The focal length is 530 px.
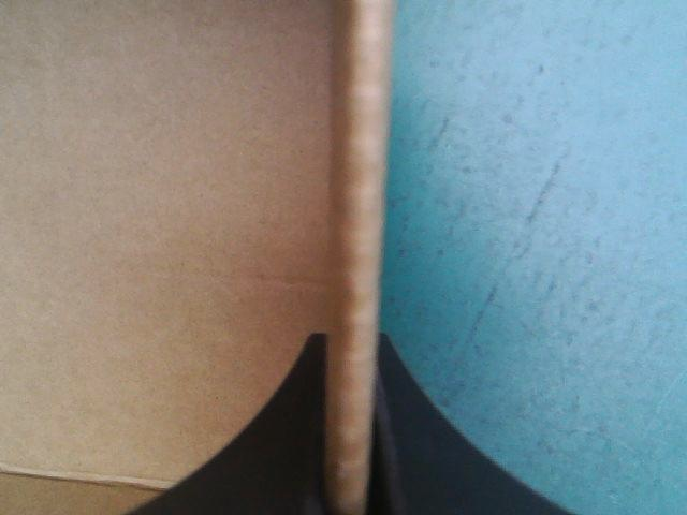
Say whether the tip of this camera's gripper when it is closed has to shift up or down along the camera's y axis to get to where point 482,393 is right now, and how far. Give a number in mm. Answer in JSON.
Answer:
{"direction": "down", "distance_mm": 33}

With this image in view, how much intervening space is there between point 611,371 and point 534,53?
12.7cm

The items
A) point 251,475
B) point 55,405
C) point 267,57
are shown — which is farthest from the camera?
point 55,405

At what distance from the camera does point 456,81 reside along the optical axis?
214mm

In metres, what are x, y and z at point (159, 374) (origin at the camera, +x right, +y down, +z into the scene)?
(-0.066, 0.052, 0.193)

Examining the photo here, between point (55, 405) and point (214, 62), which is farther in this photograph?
point (55, 405)

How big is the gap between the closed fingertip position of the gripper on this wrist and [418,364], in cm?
10.3

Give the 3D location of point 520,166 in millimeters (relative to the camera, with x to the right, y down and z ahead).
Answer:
(70, -26, 210)

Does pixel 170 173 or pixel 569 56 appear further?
pixel 569 56

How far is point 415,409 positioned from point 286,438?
2.2 centimetres

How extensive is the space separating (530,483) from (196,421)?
133 mm

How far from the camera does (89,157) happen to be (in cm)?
18.0

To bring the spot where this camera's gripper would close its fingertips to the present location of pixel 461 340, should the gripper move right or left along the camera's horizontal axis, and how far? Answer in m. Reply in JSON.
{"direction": "right", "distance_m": 0.047}

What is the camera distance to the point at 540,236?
210mm

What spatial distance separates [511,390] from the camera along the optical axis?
21.3cm

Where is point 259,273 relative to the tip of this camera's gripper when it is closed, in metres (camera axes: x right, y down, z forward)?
(-0.030, -0.018, 0.058)

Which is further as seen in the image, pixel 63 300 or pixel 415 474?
pixel 63 300

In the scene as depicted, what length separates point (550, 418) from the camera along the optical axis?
21.0cm

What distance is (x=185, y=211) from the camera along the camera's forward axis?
179 millimetres

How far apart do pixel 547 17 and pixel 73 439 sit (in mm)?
244

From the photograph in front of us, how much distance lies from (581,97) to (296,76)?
0.113 meters

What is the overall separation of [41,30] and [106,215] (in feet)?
0.208

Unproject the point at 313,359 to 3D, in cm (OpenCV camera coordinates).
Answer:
(-0.6, 2.5, 10.4)

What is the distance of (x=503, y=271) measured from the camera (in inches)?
8.36

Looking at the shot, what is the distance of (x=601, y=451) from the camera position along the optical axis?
207mm

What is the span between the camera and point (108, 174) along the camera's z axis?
0.180 meters

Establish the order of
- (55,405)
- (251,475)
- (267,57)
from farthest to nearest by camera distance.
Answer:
(55,405) → (267,57) → (251,475)
